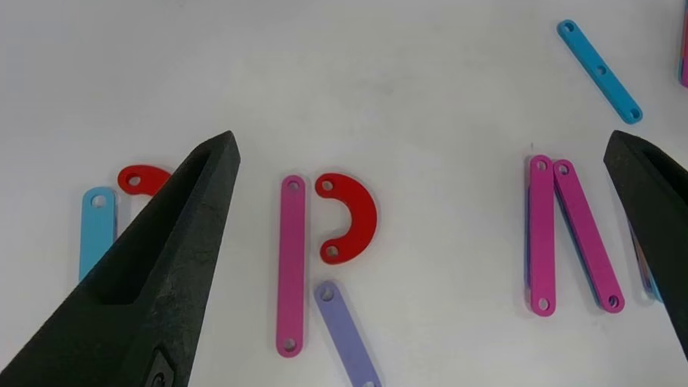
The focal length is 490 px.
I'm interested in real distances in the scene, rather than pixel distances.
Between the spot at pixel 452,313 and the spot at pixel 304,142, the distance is 6.9 inches.
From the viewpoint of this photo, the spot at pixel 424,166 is 15.6 inches away.
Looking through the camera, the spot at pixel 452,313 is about 14.5 inches away.
